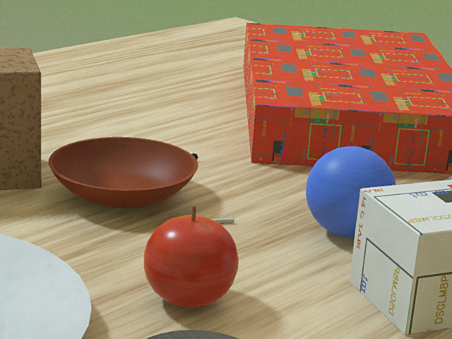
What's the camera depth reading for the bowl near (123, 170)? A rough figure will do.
34 in

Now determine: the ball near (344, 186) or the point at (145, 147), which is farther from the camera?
The point at (145, 147)

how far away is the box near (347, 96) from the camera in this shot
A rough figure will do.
36 in

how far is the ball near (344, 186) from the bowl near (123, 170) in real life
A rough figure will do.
8 in

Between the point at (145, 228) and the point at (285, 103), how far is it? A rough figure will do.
8 in

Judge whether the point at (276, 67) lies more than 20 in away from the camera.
Yep

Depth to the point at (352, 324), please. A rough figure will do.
26 in

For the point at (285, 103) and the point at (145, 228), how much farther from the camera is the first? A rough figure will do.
5 in

